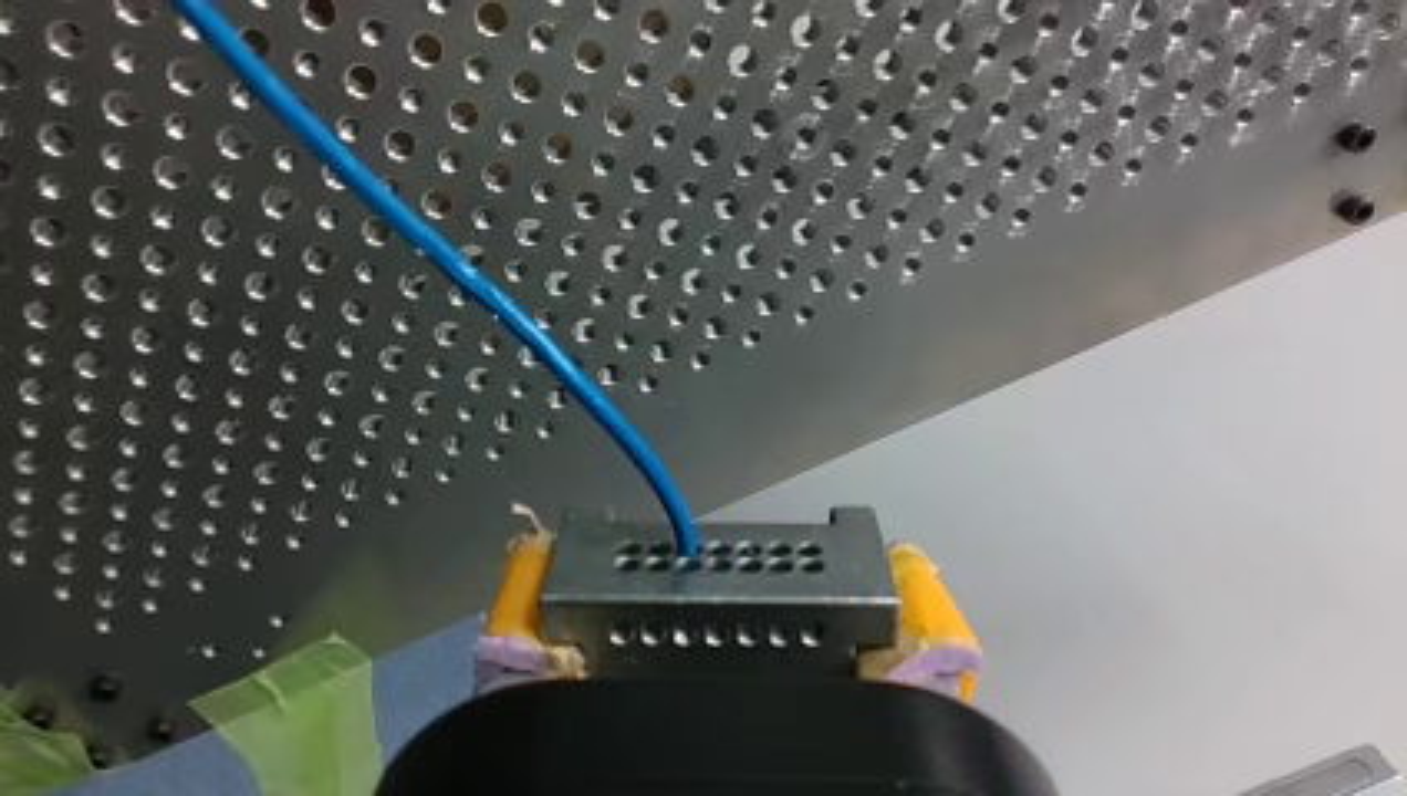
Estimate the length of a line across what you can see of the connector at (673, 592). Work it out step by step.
True size: about 3.9 cm
Edges: (545, 592), (894, 592)
Apparent size = 894 - 545 = 349 px
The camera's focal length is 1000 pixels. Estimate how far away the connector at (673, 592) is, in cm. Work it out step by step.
Depth = focal length * true size / apparent size = 1000 * 3.9 / 349 = 11.2 cm
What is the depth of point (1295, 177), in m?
0.355
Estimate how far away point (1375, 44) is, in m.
0.330
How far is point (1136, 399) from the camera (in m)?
0.404
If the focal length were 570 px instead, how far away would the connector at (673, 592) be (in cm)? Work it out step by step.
Depth = focal length * true size / apparent size = 570 * 3.9 / 349 = 6.4 cm
